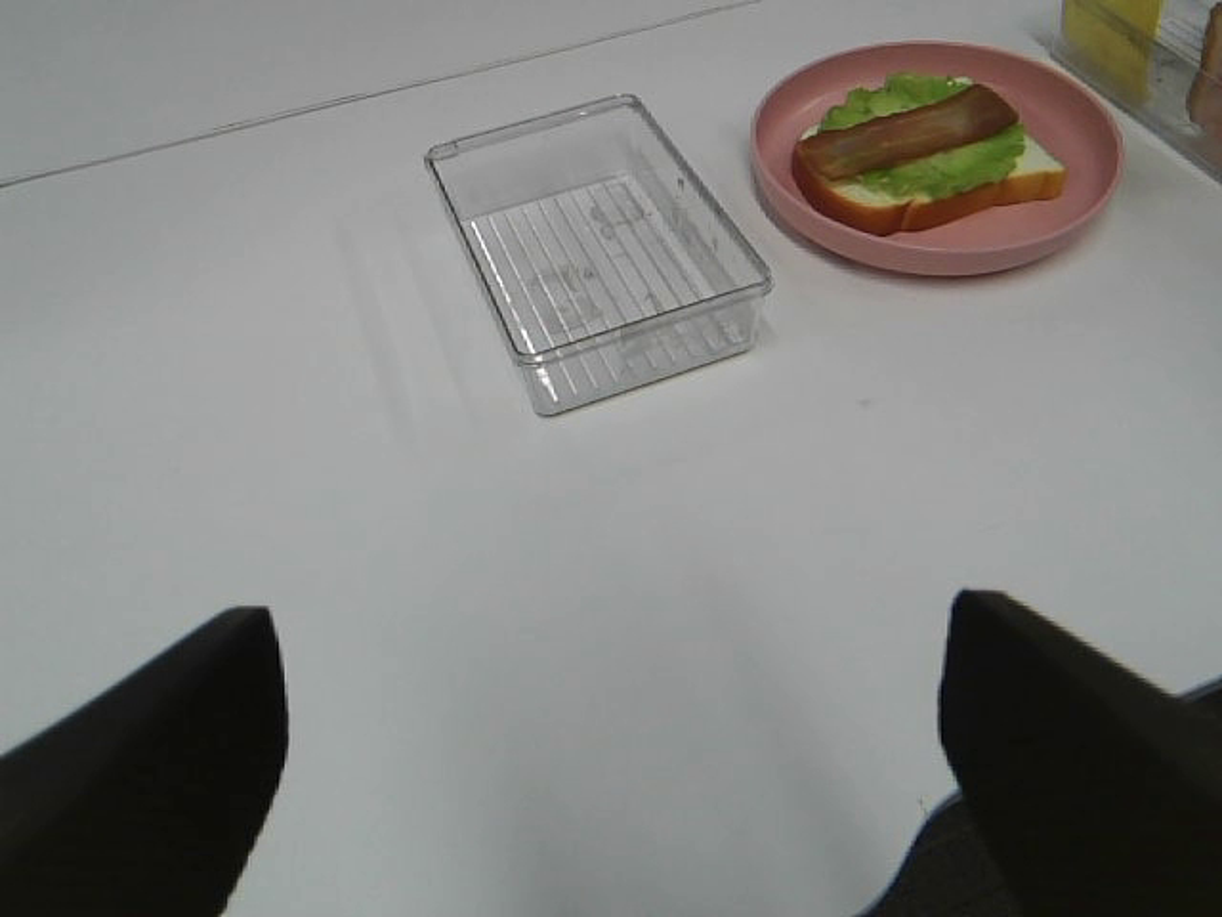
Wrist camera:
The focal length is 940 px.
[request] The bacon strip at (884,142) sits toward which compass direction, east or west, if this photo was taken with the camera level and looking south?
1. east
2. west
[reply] 2. west
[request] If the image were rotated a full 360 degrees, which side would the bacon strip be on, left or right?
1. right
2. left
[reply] 1. right
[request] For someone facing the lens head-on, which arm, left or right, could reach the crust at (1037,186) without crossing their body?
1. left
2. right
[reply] 1. left
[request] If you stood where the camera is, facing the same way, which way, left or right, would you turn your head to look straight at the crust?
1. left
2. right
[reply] 2. right
